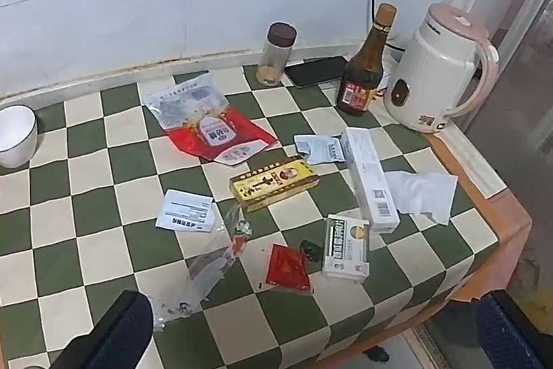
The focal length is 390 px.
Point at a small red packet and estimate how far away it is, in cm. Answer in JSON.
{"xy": [289, 268], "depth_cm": 52.9}
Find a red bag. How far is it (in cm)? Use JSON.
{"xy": [222, 136], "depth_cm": 65.1}
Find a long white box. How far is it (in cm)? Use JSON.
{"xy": [370, 179], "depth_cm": 64.0}
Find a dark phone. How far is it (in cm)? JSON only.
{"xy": [316, 70], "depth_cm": 83.0}
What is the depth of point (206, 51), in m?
0.724
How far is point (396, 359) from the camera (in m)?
1.238
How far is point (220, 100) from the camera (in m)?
0.699
